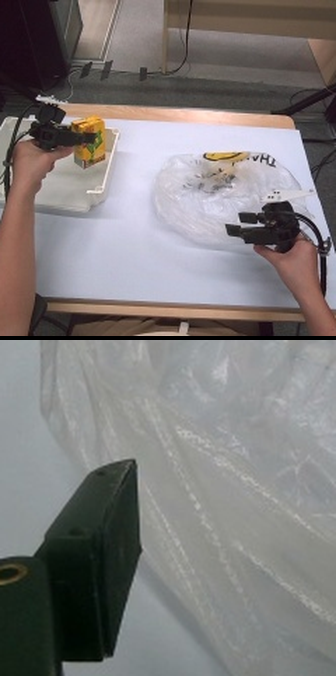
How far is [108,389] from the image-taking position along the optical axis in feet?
0.748

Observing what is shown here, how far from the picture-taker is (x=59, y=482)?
0.707ft

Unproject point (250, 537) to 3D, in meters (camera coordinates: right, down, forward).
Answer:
(0.032, 0.011, 0.166)

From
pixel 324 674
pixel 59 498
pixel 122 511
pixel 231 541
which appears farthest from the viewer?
pixel 59 498

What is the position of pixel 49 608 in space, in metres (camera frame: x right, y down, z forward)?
(-0.016, 0.014, 0.065)

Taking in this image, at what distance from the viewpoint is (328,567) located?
5.89 inches

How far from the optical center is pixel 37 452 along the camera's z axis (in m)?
0.230

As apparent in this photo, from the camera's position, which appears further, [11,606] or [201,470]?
[201,470]

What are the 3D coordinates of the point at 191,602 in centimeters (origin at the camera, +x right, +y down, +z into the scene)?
(0.9, 3.5, 16.6)

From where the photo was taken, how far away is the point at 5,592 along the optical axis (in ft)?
0.226

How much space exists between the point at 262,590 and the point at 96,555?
0.317 ft

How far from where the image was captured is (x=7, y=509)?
223mm

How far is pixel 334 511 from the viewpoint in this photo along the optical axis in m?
0.156

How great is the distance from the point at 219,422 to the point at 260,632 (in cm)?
9.1

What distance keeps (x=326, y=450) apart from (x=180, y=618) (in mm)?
85

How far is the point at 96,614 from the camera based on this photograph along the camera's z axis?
0.252 ft

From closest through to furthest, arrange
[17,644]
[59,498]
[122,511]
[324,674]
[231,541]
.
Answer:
[17,644]
[122,511]
[324,674]
[231,541]
[59,498]

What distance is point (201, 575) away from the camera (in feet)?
0.553

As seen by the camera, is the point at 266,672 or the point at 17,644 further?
the point at 266,672

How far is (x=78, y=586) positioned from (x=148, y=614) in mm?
100

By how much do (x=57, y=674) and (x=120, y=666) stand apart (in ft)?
0.387

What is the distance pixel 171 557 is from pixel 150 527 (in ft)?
0.056

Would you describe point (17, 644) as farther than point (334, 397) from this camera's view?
No
